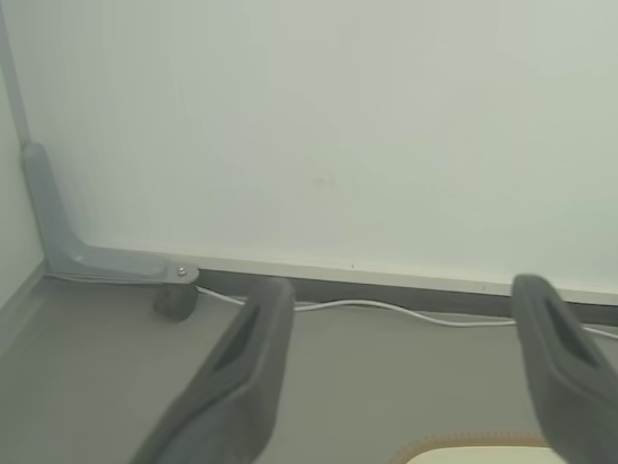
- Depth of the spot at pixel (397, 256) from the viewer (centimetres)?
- Maybe 85.1cm.
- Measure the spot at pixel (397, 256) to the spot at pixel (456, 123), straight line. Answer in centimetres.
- The distance is about 23.3cm.
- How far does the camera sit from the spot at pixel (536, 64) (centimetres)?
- 66.4cm or so.
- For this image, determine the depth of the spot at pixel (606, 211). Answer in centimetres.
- About 75.7cm.
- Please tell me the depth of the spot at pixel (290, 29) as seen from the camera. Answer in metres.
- Somewhere near 0.693m.
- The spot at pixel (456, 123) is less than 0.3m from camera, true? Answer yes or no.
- No
